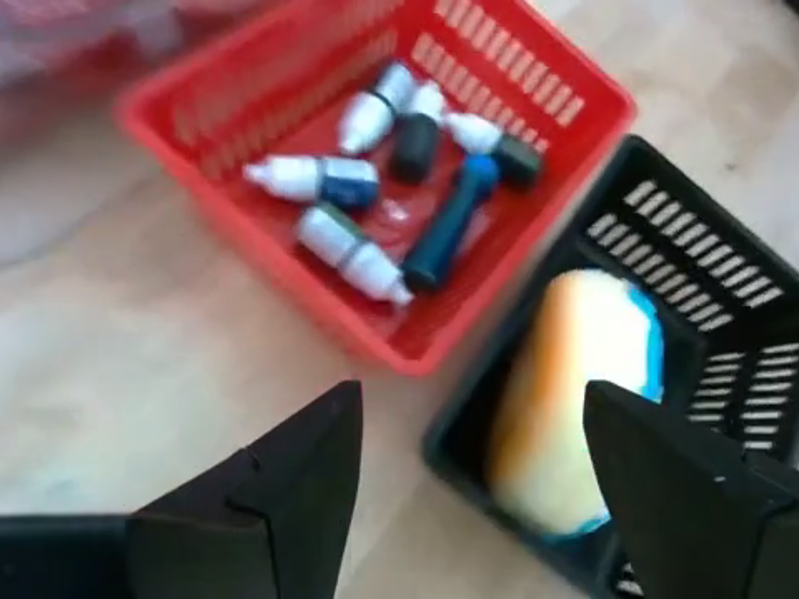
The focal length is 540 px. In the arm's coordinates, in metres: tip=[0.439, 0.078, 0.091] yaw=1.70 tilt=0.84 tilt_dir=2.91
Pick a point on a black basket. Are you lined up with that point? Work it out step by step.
Black basket: pixel (748, 318)
Going straight down, the gripper lands at: (358, 459)
Offset right in the image ≈ 0.161 m
Offset up in the image ≈ 0.063 m
Image right, in the arm's axes = (cos(yaw), sin(yaw)) = (cos(1.70), sin(1.70)) = (-0.129, 0.992)
Image up, in the arm's axes = (-sin(yaw), cos(yaw)) = (-0.992, -0.129)
Move = offset right * image right + offset up * image up = 0.161 * (-0.129, 0.992) + 0.063 * (-0.992, -0.129) = (-0.083, 0.152) m
Target = tip + move = (0.439, 0.078) + (-0.083, 0.152) = (0.356, 0.230) m
Distance to move = sqrt((-0.083)^2 + 0.152^2) = 0.173 m
Lined up (within 0.02 m)? 0.173 >= 0.02, so no
